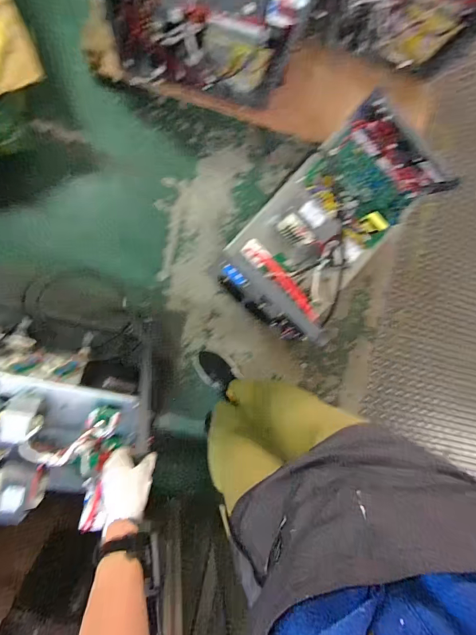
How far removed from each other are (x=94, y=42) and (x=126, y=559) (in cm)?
121.5

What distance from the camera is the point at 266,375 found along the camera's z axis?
1.257 meters

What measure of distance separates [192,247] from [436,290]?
956 millimetres

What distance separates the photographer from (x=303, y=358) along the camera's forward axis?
4.155 ft

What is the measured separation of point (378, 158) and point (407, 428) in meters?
1.016

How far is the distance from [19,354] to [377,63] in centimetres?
136.5

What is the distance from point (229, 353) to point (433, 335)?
2.650 feet

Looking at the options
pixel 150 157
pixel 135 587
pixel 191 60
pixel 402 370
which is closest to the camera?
pixel 135 587

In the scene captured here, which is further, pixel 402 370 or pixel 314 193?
pixel 402 370

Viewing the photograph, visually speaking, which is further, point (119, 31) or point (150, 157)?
point (150, 157)

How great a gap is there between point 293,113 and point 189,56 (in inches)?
14.97

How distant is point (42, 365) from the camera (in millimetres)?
808

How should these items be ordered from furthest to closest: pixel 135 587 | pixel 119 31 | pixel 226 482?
pixel 119 31 > pixel 226 482 > pixel 135 587

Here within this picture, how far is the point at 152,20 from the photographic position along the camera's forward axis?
0.861m

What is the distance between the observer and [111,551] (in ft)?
1.540

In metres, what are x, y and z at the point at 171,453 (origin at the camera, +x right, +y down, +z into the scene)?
(-0.226, 0.462, 1.194)

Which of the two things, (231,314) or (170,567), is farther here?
(231,314)

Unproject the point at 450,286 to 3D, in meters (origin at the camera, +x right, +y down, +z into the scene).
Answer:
(0.836, -0.124, 1.379)

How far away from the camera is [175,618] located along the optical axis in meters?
0.744

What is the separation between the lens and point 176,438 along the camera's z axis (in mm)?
1205

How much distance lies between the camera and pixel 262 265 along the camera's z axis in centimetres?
72.9

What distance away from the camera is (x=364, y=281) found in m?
1.364

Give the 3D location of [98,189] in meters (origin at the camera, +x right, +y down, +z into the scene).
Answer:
(-0.467, -0.429, 1.178)
